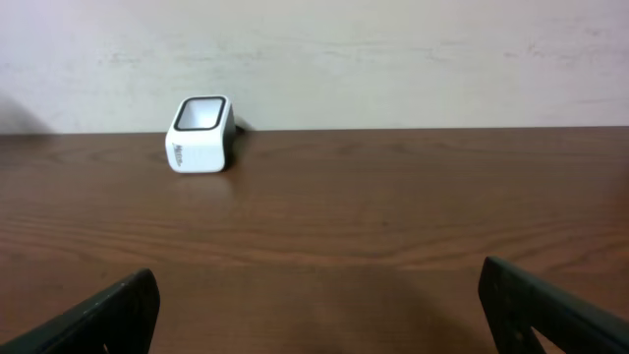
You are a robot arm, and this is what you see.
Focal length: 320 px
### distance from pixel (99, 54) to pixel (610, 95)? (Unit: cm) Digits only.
90.7

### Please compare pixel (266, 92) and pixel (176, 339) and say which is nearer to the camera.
pixel (176, 339)

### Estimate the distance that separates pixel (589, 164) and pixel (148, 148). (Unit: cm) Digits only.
71.1

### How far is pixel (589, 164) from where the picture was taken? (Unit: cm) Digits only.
45.8

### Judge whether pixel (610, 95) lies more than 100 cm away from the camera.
no

